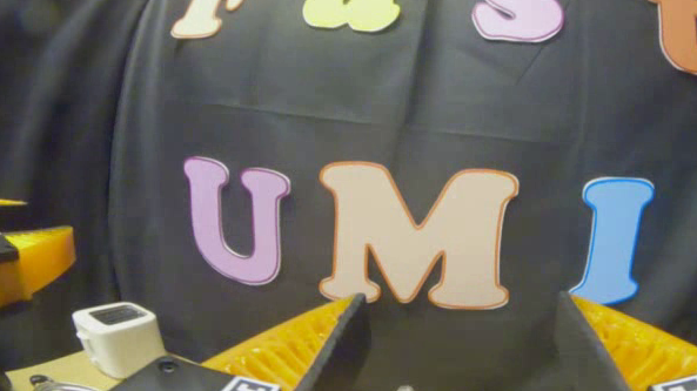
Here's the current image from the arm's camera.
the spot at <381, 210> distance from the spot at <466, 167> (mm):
185
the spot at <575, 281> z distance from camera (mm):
629
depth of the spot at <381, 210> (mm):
719
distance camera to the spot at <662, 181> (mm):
565
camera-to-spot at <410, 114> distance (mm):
700
